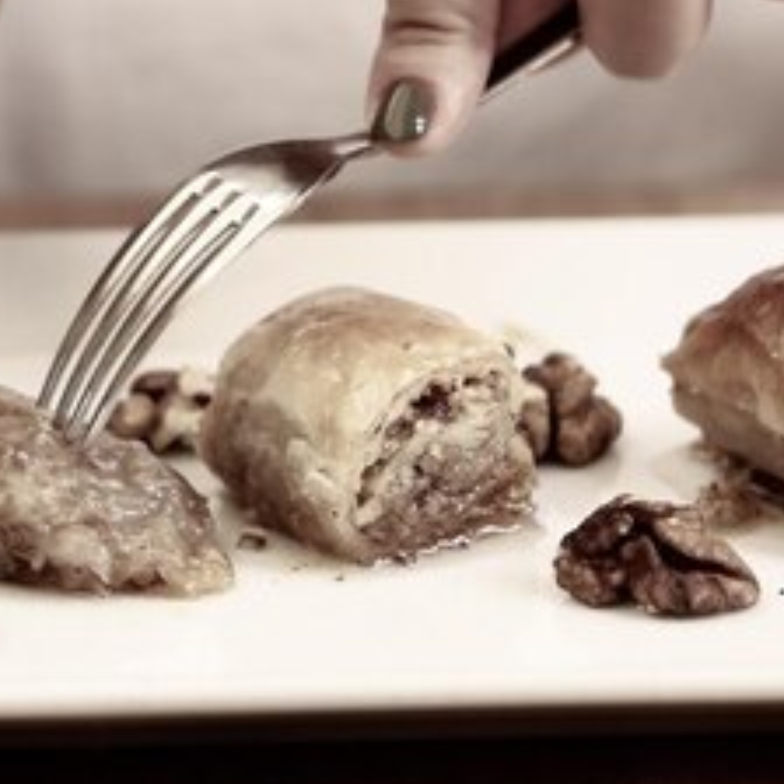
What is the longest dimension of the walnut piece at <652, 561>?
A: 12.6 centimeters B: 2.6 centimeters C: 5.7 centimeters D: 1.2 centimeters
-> B: 2.6 centimeters
